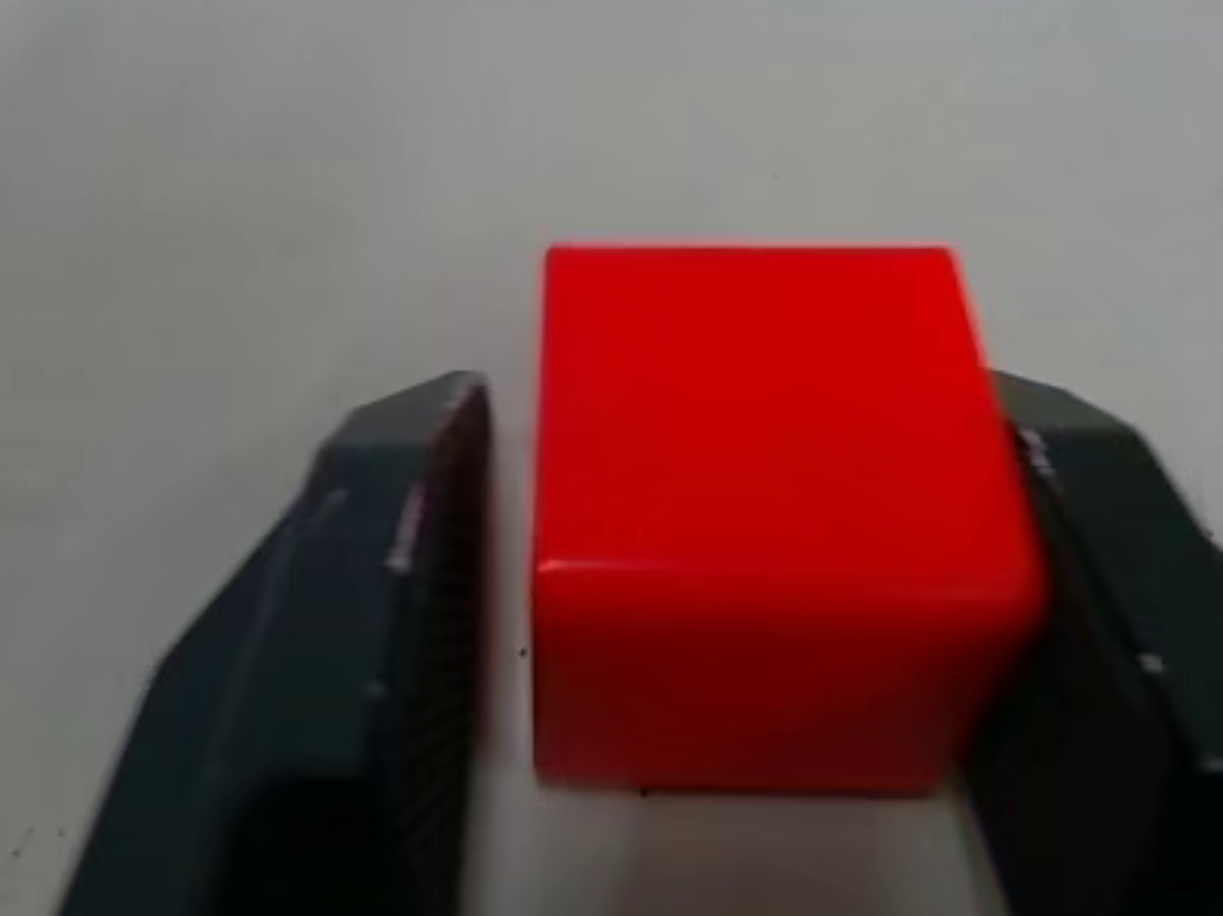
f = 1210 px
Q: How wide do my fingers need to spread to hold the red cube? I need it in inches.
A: 1.1
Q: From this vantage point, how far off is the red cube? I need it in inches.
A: 2.7
